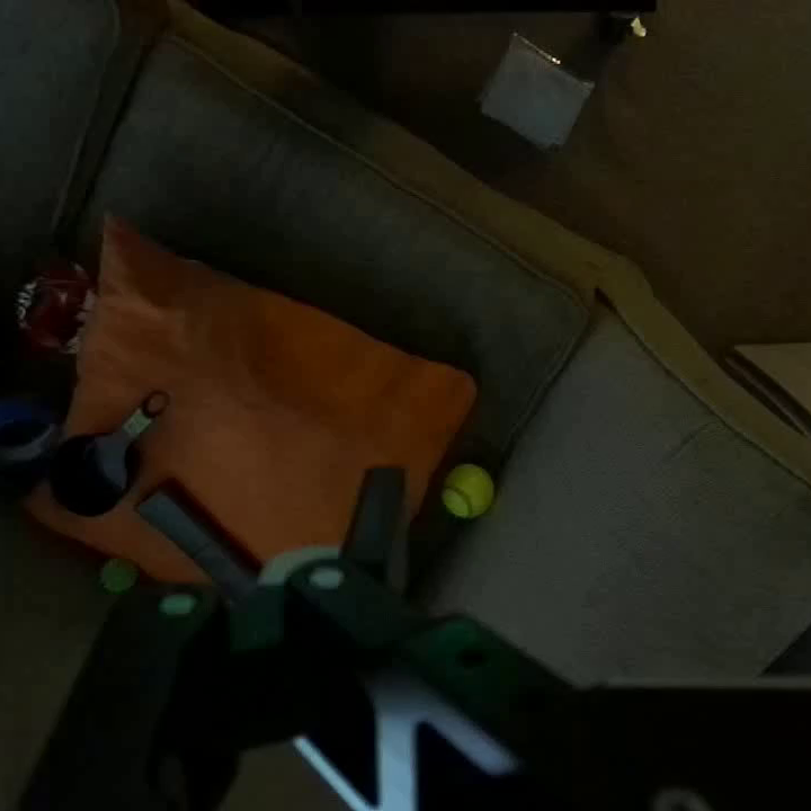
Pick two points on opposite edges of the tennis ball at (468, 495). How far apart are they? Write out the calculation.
Actual span ≈ 6.6 cm
Edges: (468, 463), (468, 519)
Apparent span = 519 - 463 = 56 px
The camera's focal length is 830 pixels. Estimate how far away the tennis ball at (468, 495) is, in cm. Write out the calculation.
Distance from the camera = focal length × actual span / apparent span = 830 × 6.6 / 56 = 97.8 cm
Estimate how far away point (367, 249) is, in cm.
92.0
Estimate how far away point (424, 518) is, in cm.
102.3
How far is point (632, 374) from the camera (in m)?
0.87
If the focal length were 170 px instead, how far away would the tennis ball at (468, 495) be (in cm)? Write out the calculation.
Distance from the camera = focal length × actual span / apparent span = 170 × 6.6 / 56 = 20.0 cm
